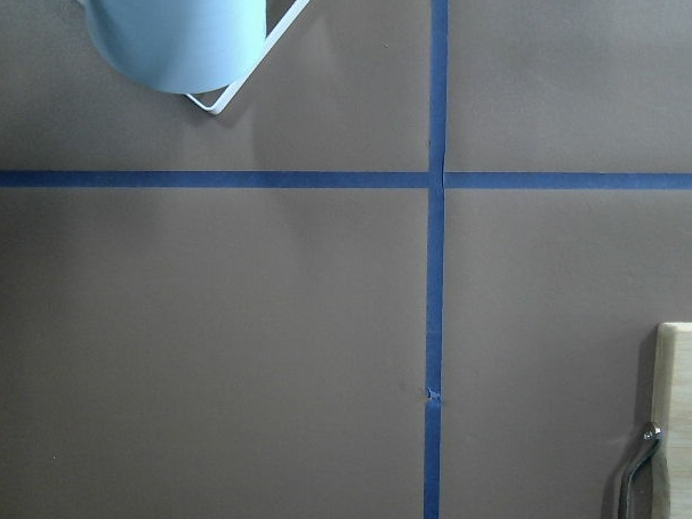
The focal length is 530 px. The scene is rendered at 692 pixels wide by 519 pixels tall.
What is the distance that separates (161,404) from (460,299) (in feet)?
0.640

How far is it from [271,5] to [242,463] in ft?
0.912

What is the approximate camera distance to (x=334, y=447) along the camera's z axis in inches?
13.01

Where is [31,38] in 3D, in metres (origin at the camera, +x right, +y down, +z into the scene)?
(-0.185, -0.131, 0.311)

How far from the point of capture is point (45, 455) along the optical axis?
1.079ft

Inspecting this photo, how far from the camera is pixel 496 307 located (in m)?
0.325

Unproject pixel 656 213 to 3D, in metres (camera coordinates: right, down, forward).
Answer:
(0.188, -0.028, 0.322)

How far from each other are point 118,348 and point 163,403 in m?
0.044

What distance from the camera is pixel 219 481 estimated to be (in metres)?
0.331

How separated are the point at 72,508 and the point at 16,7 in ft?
1.006

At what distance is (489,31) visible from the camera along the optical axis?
31.4cm

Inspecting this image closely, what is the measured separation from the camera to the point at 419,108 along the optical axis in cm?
31.6

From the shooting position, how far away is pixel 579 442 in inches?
13.05

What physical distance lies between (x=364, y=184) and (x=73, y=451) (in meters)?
0.245

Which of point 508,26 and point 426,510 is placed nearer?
point 508,26

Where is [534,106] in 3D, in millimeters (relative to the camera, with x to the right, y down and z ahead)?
(113, -91, 317)

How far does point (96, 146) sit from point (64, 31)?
6.9cm

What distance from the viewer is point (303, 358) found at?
1.071 feet

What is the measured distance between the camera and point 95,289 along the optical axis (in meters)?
0.322
